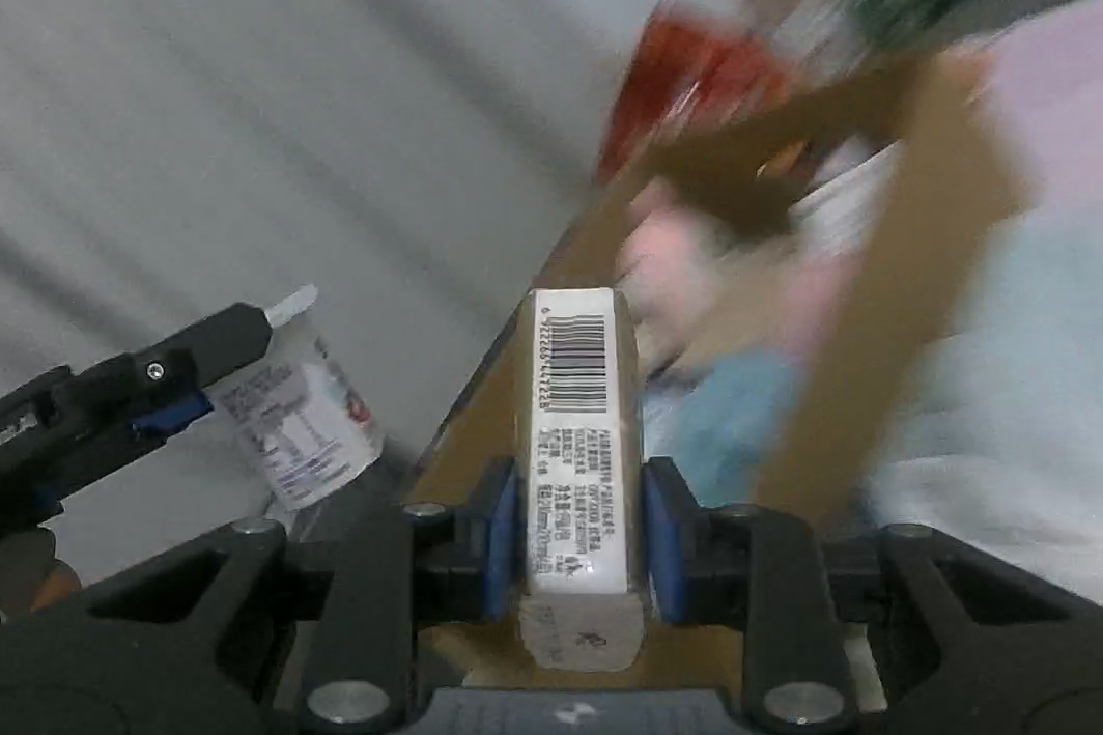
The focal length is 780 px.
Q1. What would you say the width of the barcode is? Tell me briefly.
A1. About 0.5 inches, judging by the image.

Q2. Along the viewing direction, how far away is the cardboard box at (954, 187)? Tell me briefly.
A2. 14.2 inches, roughly.

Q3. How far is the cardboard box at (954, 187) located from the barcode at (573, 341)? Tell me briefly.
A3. They're about 11.7 inches apart.

